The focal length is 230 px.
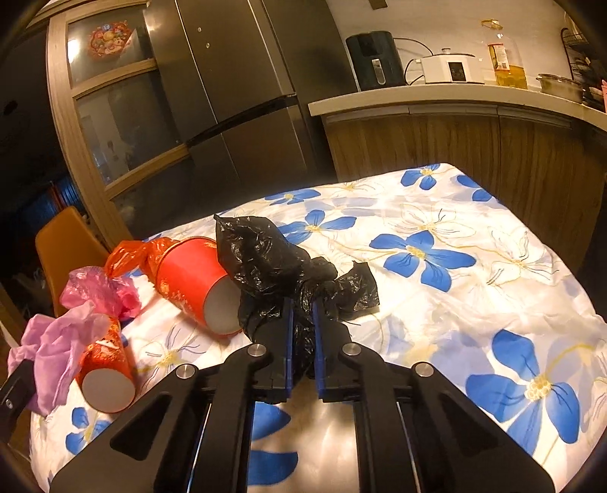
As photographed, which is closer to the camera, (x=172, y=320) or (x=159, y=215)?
(x=172, y=320)

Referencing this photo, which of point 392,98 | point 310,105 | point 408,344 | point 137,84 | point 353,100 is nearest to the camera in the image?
point 408,344

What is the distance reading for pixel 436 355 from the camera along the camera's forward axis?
0.113 metres

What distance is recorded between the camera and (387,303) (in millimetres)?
154

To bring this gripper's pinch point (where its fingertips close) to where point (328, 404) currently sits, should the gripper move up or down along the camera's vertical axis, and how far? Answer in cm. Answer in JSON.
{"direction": "down", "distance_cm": 5.1}

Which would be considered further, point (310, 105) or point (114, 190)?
point (114, 190)

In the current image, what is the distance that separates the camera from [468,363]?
101 millimetres

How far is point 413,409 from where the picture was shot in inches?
2.29

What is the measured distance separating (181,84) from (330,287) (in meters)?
1.178

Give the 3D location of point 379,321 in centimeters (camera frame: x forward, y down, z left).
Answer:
(14.4, 4.8, -5.1)

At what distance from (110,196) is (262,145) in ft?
2.556

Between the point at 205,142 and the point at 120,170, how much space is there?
0.475 m

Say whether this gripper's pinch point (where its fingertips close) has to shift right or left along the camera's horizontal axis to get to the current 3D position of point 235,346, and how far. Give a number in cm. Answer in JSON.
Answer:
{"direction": "left", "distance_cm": 5.3}

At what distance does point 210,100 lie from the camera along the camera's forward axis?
78.2 cm

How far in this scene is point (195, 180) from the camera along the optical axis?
121.5 cm

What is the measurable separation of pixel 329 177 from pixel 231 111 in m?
0.469

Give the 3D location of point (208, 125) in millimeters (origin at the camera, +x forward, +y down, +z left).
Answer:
(882, -545, 417)

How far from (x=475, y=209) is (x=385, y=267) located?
16.3 cm

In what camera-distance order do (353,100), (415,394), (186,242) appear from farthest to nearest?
(353,100)
(186,242)
(415,394)

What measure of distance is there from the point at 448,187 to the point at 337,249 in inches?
8.47

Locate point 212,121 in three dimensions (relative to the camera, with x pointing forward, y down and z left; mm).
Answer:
(853, -547, 388)

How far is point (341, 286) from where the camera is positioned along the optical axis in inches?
5.70

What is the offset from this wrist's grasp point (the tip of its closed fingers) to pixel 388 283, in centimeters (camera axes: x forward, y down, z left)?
(4.0, -0.9, -6.4)

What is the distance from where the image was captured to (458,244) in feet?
0.643

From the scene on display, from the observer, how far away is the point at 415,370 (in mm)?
66

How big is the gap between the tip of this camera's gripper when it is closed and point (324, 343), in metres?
0.043

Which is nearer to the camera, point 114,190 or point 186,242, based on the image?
point 186,242
